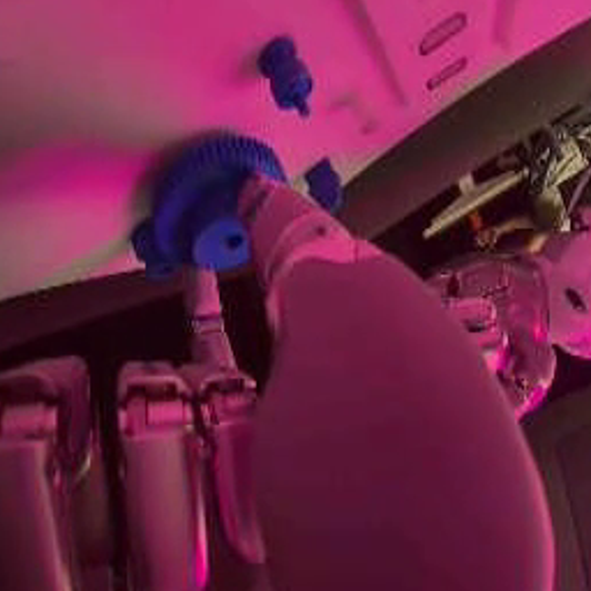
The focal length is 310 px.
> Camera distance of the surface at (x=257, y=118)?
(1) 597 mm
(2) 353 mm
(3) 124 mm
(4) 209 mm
3
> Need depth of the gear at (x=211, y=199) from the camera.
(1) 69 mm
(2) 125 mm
2
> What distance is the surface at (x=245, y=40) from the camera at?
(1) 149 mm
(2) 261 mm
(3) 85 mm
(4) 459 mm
3
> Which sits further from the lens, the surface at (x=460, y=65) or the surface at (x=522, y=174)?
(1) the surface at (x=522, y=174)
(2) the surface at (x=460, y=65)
1
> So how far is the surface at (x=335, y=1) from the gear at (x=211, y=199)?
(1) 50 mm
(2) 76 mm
2
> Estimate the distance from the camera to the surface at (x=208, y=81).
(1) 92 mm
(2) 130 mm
1
